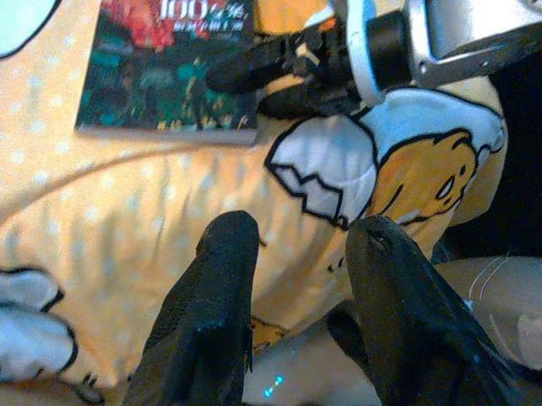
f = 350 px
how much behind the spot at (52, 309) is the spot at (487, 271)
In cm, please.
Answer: 8.1 centimeters.
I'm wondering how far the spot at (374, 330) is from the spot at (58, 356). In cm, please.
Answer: 29.8 centimeters.
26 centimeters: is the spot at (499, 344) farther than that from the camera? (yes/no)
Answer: Yes.
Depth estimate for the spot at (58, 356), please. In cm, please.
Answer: 28.1 centimeters.
